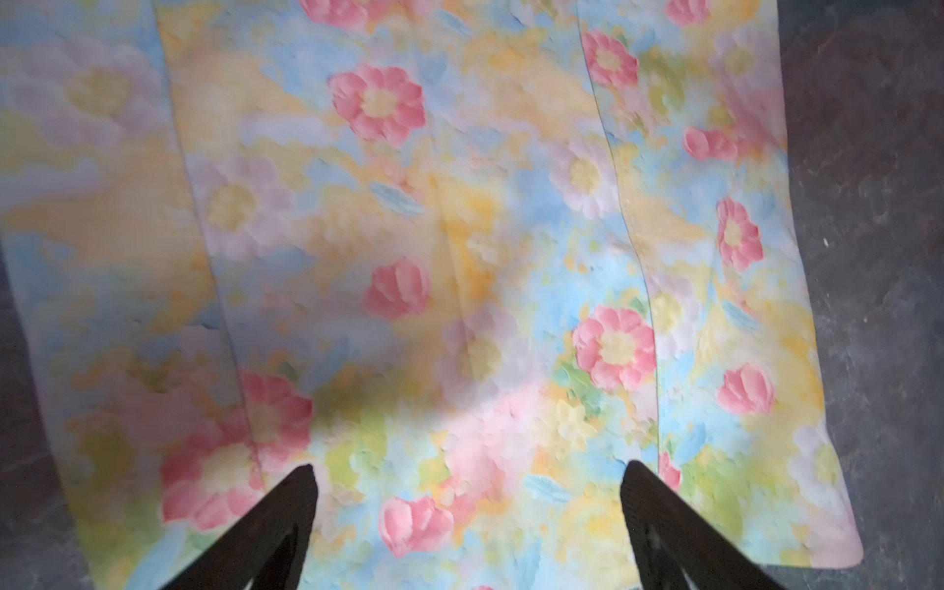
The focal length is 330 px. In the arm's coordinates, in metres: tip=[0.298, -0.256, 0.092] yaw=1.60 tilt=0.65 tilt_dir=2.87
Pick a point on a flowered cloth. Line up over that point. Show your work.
Flowered cloth: pixel (404, 244)
Spot straight below the gripper: (429, 420)
Offset right in the picture ≈ -0.015 m
Offset up in the picture ≈ 0.088 m
Picture right, in the arm's axes = (cos(yaw), sin(yaw)) = (cos(1.60), sin(1.60)) = (-0.029, 1.000)
Picture up, in the arm's axes = (-sin(yaw), cos(yaw)) = (-1.000, -0.029)
Move = offset right × picture right + offset up × picture up = -0.015 × (-0.029, 1.000) + 0.088 × (-1.000, -0.029) = (-0.088, -0.018) m
Target = tip + move = (0.298, -0.256) + (-0.088, -0.018) = (0.210, -0.274) m
Length of the move = √((-0.088)² + (-0.018)²) = 0.090 m
Lined up to begin with (within 0.02 m)? 0.090 ≥ 0.02, so no
